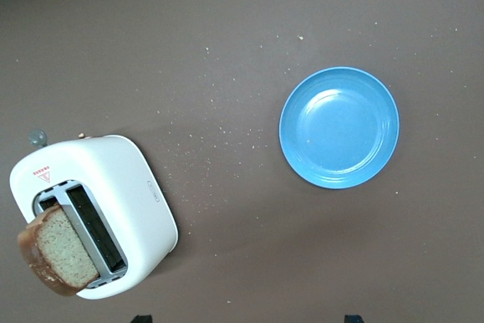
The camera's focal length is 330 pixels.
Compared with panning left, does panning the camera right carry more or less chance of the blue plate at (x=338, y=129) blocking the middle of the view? More
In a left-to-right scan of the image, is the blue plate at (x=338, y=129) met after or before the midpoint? After
